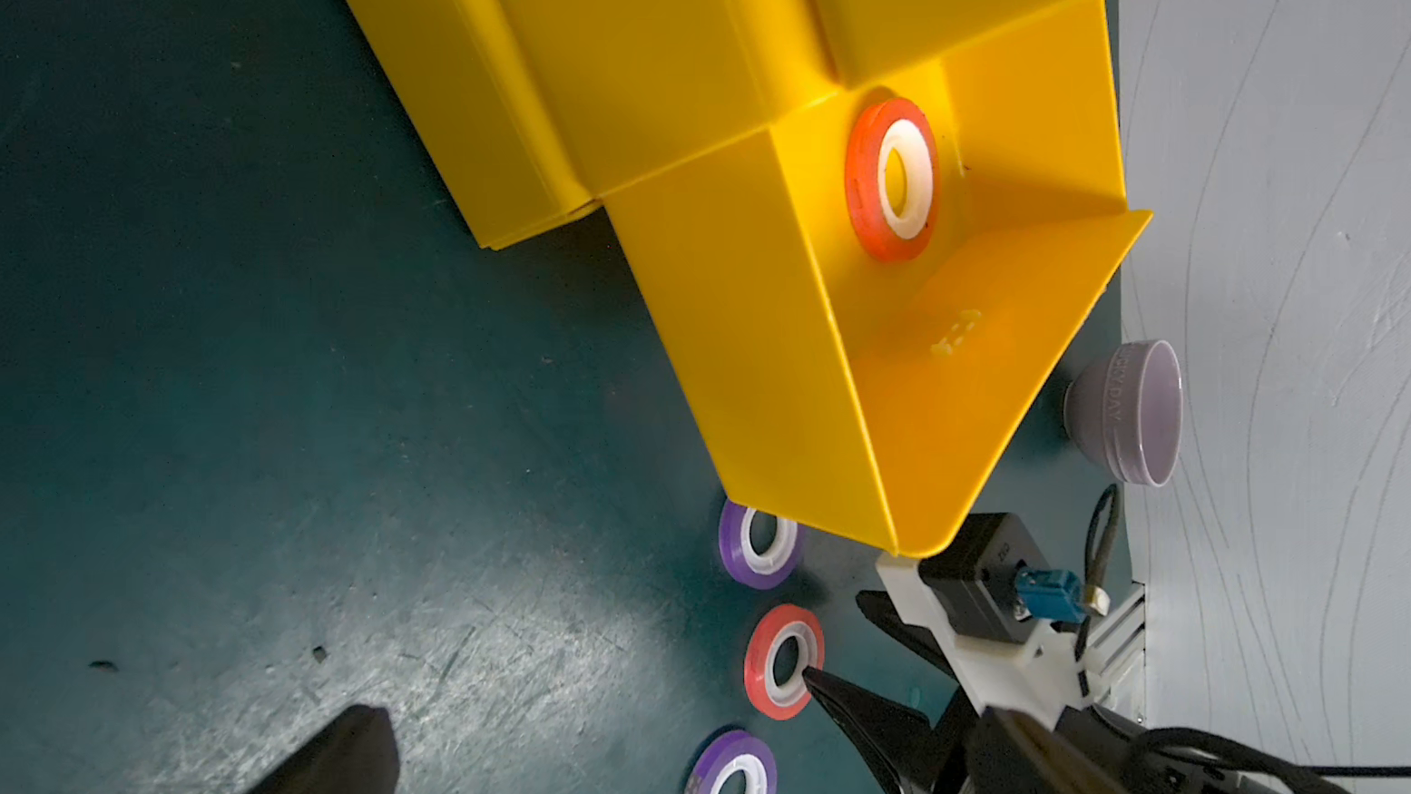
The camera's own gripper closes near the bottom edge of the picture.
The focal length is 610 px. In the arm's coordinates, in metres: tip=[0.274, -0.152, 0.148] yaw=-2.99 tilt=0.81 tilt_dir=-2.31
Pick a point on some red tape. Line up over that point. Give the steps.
Red tape: at (785, 661)
Spot straight below the gripper: (429, 566)
Error right in the picture: about 0.173 m
Error up in the picture: about -0.073 m
Picture right, in the arm's axes = (cos(yaw), sin(yaw)) = (cos(-2.99), sin(-2.99)) = (-0.989, -0.151)
Picture up, in the arm's axes = (-sin(yaw), cos(yaw)) = (0.151, -0.989)
Move = error right * picture right + error up * picture up = 0.173 * (-0.989, -0.151) + (-0.073) * (0.151, -0.989) = (-0.182, 0.046) m
Target = tip + move = (0.274, -0.152) + (-0.182, 0.046) = (0.092, -0.106) m
Length of the move = sqrt((-0.182)^2 + 0.046^2) = 0.188 m
Lined up before moving (within 0.02 m)? 0.188 >= 0.02, so no
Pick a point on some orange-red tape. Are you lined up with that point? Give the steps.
Orange-red tape: at (890, 180)
Spot straight below the gripper: (429, 566)
Error right in the picture: about 0.156 m
Error up in the picture: about 0.133 m
Picture right, in the arm's axes = (cos(yaw), sin(yaw)) = (cos(-2.99), sin(-2.99)) = (-0.989, -0.151)
Picture up, in the arm's axes = (-sin(yaw), cos(yaw)) = (0.151, -0.989)
Move = error right * picture right + error up * picture up = 0.156 * (-0.989, -0.151) + 0.133 * (0.151, -0.989) = (-0.134, -0.155) m
Target = tip + move = (0.274, -0.152) + (-0.134, -0.155) = (0.140, -0.307) m
Length of the move = sqrt((-0.134)^2 + (-0.155)^2) = 0.205 m
Lined up (within 0.02 m)? 0.205 >= 0.02, so no
